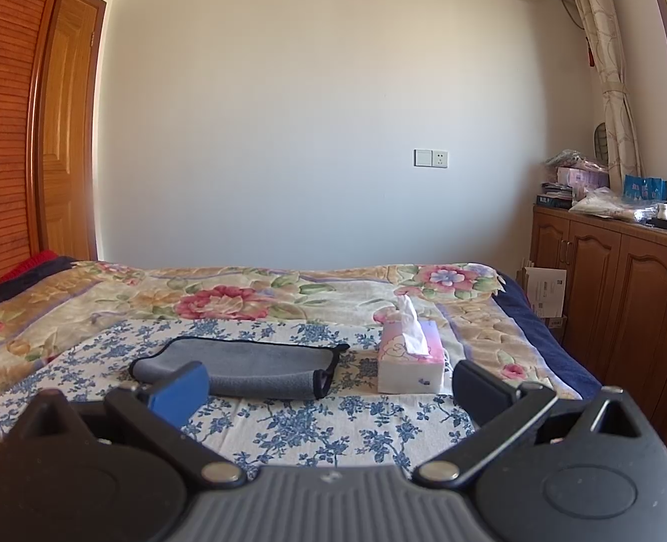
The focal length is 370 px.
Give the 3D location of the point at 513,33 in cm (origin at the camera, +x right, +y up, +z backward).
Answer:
(96.7, 128.3, -151.5)

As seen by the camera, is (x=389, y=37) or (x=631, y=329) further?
(x=389, y=37)

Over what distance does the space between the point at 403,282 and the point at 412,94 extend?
1.11 metres

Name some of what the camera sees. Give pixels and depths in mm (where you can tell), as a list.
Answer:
- towel (255, 366)
- cabinet (655, 299)
- door (68, 134): 1543 mm

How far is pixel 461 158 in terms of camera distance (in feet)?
5.63

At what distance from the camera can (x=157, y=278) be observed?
3.551 ft

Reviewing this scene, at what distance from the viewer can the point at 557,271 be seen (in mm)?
1434

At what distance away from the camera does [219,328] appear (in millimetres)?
702

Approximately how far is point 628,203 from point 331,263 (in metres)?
1.44

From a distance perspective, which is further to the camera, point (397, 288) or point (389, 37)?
point (389, 37)

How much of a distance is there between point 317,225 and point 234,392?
56.95 inches

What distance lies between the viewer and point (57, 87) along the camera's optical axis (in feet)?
4.52

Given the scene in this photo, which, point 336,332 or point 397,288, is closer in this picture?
point 336,332

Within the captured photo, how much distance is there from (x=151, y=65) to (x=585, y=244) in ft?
7.67

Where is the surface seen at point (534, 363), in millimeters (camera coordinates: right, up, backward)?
(365, -168, -588)

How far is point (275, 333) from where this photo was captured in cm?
68.2

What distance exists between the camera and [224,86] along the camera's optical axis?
1.70 metres

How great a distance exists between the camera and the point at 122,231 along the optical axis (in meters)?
1.92
